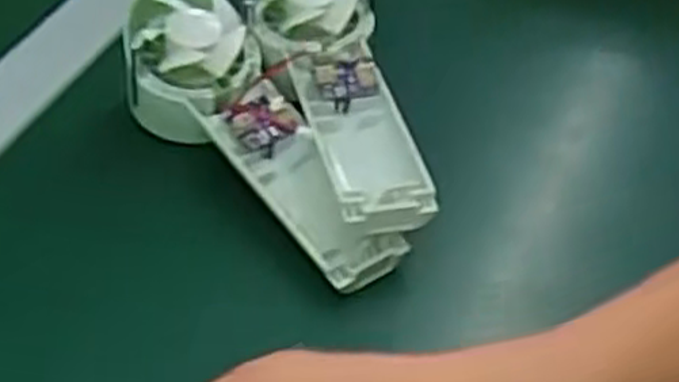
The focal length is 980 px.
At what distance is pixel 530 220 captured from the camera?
2.685 ft

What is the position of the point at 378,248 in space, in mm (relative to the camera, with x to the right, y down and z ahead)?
(17, 25, 416)

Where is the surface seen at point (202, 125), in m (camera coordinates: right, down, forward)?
(-0.065, -0.031, 0.470)

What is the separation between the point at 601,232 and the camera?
0.861 metres

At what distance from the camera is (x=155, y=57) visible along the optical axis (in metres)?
0.467

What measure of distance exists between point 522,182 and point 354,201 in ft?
1.297

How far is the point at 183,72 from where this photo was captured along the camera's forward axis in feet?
1.499

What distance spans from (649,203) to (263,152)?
511mm

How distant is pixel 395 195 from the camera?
405 mm

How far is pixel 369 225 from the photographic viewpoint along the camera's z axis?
407 mm

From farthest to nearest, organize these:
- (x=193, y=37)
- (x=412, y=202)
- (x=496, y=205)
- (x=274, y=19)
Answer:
(x=496, y=205), (x=274, y=19), (x=193, y=37), (x=412, y=202)

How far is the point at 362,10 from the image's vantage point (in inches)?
20.03

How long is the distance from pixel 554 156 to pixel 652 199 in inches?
5.46

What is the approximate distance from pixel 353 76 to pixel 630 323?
208 mm

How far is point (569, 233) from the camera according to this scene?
851mm

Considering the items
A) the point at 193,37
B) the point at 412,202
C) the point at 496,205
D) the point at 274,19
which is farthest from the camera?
the point at 496,205

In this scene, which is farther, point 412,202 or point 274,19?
point 274,19

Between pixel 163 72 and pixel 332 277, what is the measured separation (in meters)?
0.130

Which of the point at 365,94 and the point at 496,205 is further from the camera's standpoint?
the point at 496,205

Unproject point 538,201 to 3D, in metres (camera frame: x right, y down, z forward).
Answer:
(0.165, 0.008, 0.807)

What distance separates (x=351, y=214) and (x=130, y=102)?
0.456ft

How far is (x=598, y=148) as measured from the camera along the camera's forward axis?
0.784 metres

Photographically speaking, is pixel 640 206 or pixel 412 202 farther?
pixel 640 206
